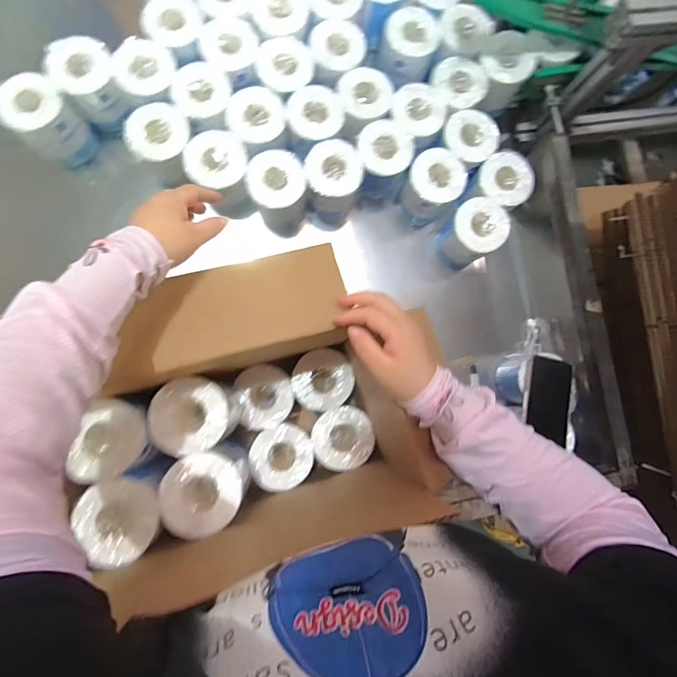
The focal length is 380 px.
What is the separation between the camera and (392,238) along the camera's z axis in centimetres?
84.7

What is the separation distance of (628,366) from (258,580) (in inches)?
29.85

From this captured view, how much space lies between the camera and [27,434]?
0.863 ft

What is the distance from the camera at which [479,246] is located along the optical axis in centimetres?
68.1

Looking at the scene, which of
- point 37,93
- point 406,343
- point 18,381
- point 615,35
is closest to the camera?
point 18,381

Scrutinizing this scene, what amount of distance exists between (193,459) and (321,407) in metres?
0.209

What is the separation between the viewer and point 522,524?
382 mm

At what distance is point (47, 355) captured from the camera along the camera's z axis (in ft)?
0.915

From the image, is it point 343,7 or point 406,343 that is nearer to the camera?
point 406,343

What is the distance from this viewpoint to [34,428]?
0.880 feet

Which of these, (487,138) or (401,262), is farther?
(401,262)

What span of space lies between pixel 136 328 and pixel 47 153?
51.3cm

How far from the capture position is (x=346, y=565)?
10.30 inches

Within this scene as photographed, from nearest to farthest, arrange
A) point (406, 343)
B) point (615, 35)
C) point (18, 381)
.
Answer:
point (18, 381) → point (406, 343) → point (615, 35)

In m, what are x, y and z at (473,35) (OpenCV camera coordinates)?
(0.258, -0.579, 0.713)

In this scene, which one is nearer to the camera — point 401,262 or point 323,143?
point 323,143

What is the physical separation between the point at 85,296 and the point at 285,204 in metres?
0.425

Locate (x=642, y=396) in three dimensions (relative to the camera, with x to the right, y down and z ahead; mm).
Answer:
(550, 105, 686)

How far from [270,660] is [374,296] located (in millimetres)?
297

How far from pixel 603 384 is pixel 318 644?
648 mm

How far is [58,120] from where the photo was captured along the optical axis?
0.646 metres

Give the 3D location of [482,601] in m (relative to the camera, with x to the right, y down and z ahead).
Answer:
(0.083, 0.151, 0.220)

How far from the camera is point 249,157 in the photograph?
2.144 feet
